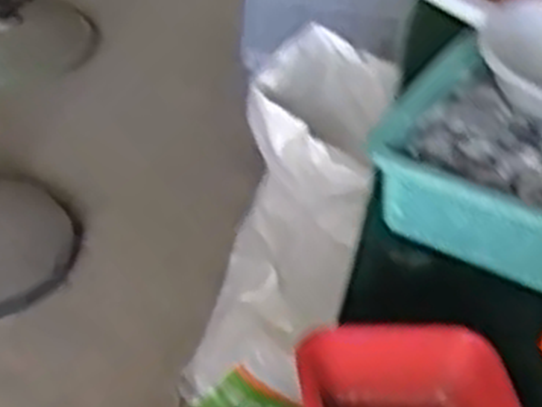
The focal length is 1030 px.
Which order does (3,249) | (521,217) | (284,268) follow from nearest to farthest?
(521,217)
(284,268)
(3,249)

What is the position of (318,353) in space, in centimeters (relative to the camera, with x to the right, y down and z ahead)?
(3.5, 11.3, 77.0)

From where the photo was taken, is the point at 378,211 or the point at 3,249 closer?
the point at 378,211

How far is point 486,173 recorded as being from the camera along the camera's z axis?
969mm

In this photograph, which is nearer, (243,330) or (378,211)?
(378,211)

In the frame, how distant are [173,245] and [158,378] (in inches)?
11.53

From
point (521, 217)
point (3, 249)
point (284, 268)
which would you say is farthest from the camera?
point (3, 249)

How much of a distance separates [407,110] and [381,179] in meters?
0.072

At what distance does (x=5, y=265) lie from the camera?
1818 mm

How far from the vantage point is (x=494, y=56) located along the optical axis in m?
1.018

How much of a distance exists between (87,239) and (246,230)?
1.527 feet

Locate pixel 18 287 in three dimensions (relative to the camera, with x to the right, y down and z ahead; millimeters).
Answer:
(-447, 149, 1795)

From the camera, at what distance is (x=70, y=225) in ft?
6.361

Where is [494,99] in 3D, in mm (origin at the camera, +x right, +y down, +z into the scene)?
(219, -101, 1042)

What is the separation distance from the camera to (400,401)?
2.529 feet

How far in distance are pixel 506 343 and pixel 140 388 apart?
0.852m

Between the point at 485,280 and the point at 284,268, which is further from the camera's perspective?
the point at 284,268

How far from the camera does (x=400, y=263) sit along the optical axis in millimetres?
969

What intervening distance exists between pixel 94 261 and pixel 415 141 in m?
1.018

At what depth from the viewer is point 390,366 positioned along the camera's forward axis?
772 mm

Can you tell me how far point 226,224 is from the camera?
6.108 feet

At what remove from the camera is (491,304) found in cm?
95.8

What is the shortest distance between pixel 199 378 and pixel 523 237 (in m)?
0.852
